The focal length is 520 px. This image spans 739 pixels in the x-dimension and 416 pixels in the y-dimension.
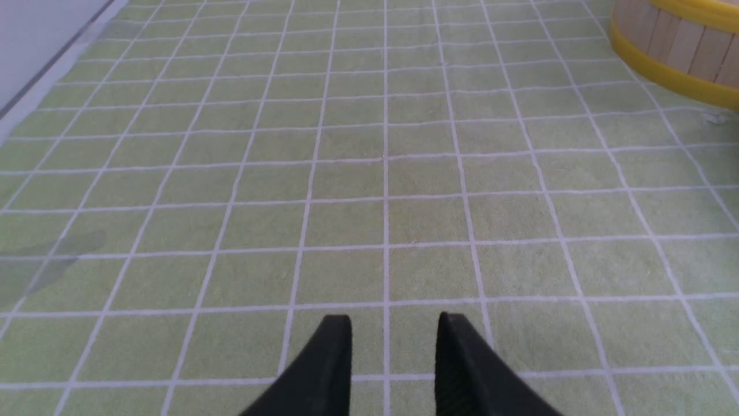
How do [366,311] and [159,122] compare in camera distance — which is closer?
[366,311]

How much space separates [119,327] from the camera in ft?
0.917

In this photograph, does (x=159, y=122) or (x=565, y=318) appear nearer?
(x=565, y=318)

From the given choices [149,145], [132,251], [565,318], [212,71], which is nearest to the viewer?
[565,318]

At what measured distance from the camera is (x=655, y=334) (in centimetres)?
25.5

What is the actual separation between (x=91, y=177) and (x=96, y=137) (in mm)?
54

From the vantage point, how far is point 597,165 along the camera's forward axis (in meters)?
0.350

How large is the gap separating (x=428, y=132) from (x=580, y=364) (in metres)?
0.205

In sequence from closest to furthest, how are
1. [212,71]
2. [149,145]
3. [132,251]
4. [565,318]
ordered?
[565,318], [132,251], [149,145], [212,71]

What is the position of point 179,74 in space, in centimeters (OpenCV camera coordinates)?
(-17.9, -12.9, 48.4)

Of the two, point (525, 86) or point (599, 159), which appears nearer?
point (599, 159)

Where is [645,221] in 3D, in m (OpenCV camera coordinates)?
(0.161, 0.004, 0.311)

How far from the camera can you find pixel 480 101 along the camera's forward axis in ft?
1.374

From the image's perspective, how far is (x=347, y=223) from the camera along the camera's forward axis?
325mm

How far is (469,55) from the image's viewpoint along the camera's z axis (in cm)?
47.7

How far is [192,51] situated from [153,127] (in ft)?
0.432

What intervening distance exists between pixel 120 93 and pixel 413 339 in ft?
1.180

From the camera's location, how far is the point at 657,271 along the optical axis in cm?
28.2

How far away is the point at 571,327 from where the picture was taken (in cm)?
26.2

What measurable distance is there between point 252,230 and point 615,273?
0.212m

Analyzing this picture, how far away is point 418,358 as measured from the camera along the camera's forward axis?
0.834 ft

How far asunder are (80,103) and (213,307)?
28.2 centimetres

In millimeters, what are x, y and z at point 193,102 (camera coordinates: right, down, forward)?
(-153, -95, 446)
